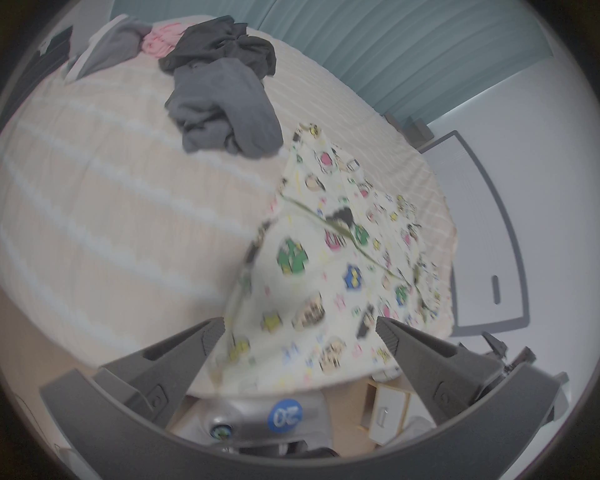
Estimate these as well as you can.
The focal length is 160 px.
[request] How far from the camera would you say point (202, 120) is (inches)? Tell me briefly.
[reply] Roughly 5.9 inches.
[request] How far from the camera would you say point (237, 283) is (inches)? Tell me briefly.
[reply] Roughly 6.3 inches.
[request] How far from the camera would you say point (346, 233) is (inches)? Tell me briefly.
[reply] Roughly 10.0 inches.
